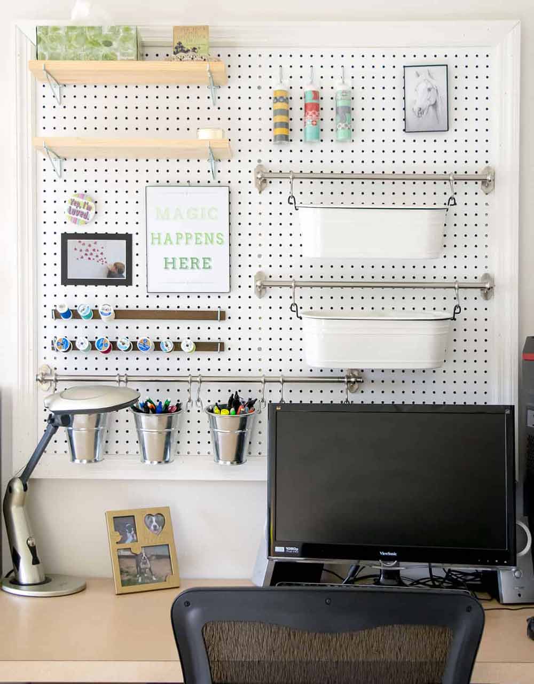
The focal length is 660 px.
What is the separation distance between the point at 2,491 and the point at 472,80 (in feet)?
5.21

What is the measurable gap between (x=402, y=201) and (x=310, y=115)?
0.31 m

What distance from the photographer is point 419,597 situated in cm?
90

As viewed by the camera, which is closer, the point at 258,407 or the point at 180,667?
the point at 180,667

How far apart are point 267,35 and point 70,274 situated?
2.57 ft

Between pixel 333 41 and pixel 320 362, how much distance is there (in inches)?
32.0

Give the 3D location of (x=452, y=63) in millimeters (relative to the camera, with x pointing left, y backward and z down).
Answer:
(-469, -1671, -704)

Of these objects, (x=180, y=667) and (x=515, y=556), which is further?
(x=515, y=556)

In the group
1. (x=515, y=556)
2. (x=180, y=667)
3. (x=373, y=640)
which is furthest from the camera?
(x=515, y=556)

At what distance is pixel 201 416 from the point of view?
1.70 meters

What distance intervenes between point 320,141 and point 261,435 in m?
0.76

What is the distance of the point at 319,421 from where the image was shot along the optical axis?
154 centimetres

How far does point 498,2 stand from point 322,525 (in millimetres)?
1369

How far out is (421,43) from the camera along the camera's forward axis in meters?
1.66

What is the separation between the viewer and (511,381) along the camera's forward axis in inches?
66.0

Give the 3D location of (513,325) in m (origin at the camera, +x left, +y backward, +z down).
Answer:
(-0.62, -1.67, -0.04)

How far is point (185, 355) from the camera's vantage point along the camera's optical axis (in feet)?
5.59

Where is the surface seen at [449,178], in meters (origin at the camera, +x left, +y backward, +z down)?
(-0.45, -1.63, -0.40)

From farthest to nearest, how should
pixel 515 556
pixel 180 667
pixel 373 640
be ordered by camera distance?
pixel 515 556
pixel 180 667
pixel 373 640

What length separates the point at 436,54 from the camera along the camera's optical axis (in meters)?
1.67

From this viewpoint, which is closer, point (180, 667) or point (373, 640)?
point (373, 640)

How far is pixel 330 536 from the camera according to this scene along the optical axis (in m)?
1.50

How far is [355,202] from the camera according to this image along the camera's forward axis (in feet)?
5.53
